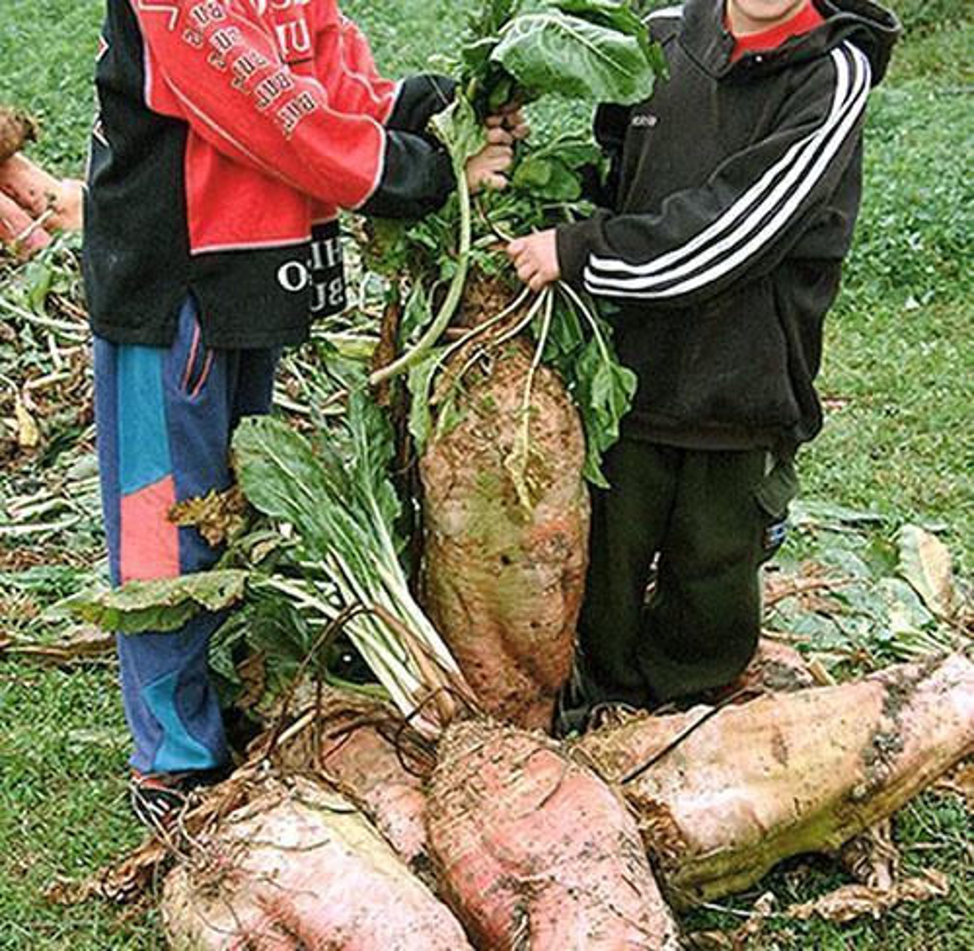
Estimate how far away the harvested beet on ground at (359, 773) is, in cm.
315.8
